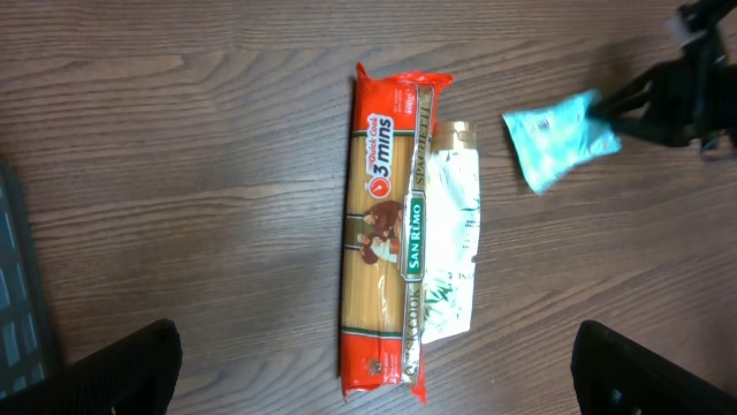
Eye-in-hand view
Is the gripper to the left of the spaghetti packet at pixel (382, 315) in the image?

Yes.

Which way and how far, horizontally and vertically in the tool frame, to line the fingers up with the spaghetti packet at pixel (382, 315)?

Right 1.2 centimeters, down 16.1 centimeters.

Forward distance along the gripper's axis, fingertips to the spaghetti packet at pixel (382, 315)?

Roughly 18.9 centimeters.

